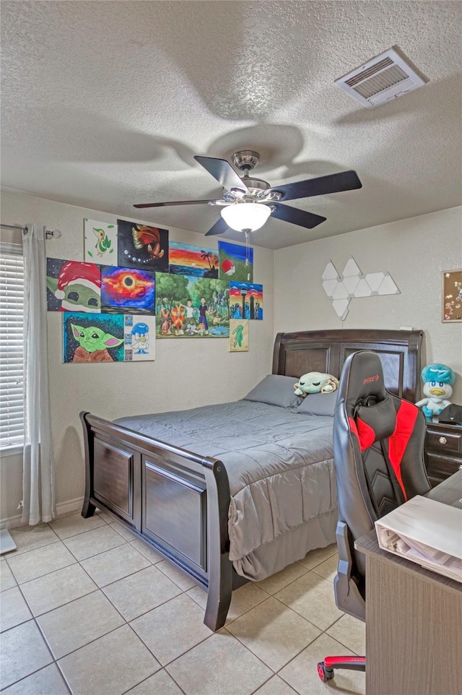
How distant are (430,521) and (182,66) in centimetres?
188

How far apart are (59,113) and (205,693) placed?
268cm

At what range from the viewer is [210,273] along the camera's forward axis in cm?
411

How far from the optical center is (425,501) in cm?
117

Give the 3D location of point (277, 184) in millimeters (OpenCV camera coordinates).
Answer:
(337, -1178, 2742)

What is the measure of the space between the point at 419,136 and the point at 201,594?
2844 millimetres

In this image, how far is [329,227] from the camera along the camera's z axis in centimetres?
384

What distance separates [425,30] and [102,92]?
134 centimetres

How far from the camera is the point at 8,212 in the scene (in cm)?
284

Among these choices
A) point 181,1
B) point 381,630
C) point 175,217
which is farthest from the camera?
point 175,217

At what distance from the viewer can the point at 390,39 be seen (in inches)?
56.4

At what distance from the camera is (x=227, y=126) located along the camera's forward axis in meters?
2.00

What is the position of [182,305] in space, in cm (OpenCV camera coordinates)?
(-50, -42, 387)

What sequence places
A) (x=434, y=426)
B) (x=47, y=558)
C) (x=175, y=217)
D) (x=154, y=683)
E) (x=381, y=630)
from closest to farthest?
1. (x=381, y=630)
2. (x=154, y=683)
3. (x=47, y=558)
4. (x=434, y=426)
5. (x=175, y=217)

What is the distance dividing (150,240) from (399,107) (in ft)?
7.86

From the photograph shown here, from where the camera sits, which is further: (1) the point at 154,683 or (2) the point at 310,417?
(2) the point at 310,417

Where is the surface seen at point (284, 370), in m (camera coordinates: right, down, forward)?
(0.64, 0.27, 4.51)

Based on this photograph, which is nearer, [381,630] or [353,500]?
[381,630]

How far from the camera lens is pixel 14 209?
9.41 feet

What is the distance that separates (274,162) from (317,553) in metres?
2.59

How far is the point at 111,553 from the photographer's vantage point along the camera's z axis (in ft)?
8.32

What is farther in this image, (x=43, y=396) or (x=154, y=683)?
(x=43, y=396)

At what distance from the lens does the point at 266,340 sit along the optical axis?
4719mm
